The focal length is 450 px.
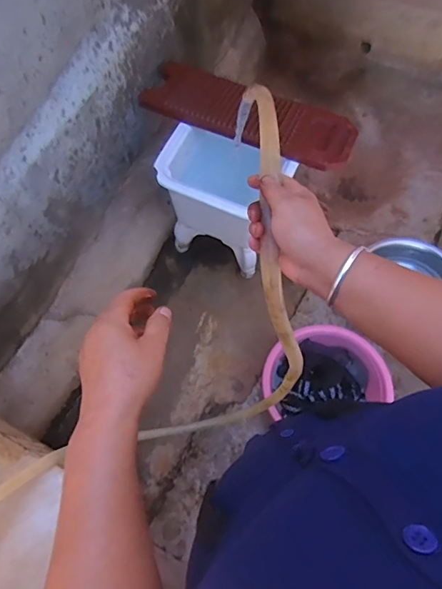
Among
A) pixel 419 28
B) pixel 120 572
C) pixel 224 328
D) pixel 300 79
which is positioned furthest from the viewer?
pixel 300 79

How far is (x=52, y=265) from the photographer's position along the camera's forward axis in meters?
1.205

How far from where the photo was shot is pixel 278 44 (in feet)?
6.186

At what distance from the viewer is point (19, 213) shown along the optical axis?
3.427ft

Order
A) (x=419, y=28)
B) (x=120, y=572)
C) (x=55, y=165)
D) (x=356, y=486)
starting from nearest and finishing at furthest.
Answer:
1. (x=356, y=486)
2. (x=120, y=572)
3. (x=55, y=165)
4. (x=419, y=28)

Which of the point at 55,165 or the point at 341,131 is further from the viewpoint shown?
the point at 341,131

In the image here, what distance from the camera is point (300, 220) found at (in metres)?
0.411

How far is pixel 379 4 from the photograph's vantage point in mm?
1681

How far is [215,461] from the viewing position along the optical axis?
3.978 feet

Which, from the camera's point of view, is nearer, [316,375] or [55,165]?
[55,165]

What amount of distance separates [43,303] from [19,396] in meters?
0.257

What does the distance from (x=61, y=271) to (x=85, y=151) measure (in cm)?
32.8

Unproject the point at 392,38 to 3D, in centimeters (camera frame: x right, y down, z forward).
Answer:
(66.3, -99.0, 174.3)

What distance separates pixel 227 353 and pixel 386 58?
1364mm

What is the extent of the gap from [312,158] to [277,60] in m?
1.045

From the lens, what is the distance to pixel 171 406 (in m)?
1.293

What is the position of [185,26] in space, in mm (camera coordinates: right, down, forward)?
(-109, -821, 1371)

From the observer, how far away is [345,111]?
1.815 metres

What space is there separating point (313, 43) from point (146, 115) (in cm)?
101.6

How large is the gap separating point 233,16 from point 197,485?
155.0 cm

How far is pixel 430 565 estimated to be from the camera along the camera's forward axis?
16.3cm

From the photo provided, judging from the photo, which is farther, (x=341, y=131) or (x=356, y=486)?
(x=341, y=131)

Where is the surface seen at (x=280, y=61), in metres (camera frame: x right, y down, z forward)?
(0.259, -1.007, 1.945)
